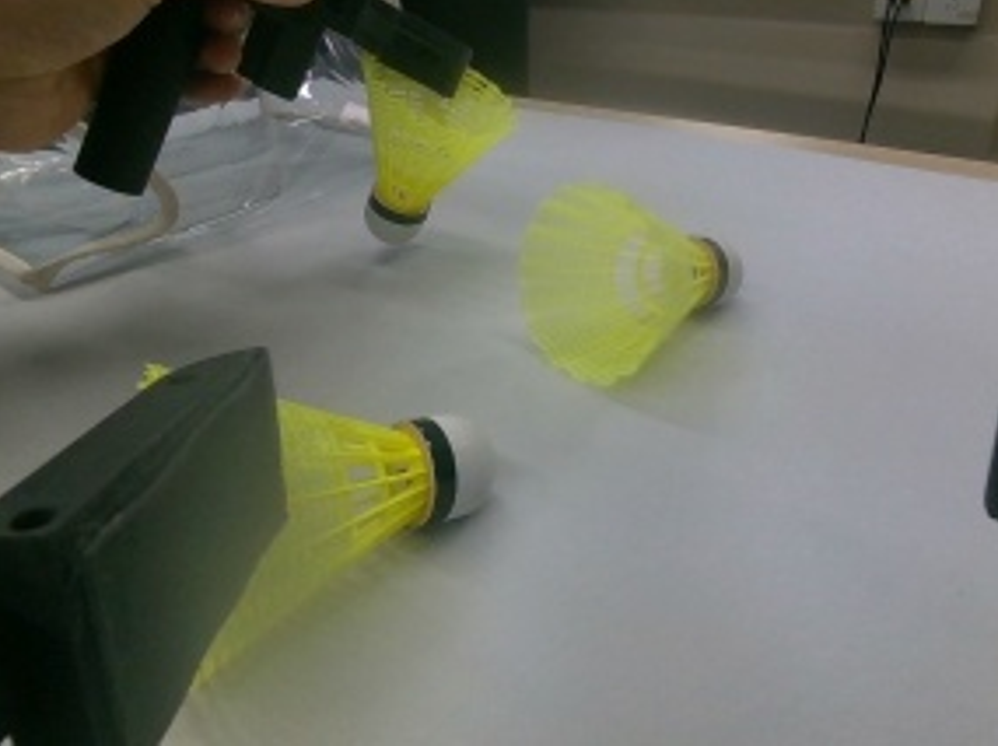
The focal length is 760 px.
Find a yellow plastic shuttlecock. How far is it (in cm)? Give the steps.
Position in the image: (621, 274)
Endpoints: (570, 374), (653, 219)
Size in pixels = √((653 - 570)² + (374 - 219)²) = 176 px
Physical size ≈ 5.8 cm
Depth = focal length × physical size / size in pixels = 760 × 5.8 / 176 = 25.0 cm
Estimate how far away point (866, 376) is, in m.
0.25
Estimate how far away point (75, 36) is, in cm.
22.4
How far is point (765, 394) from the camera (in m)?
0.24
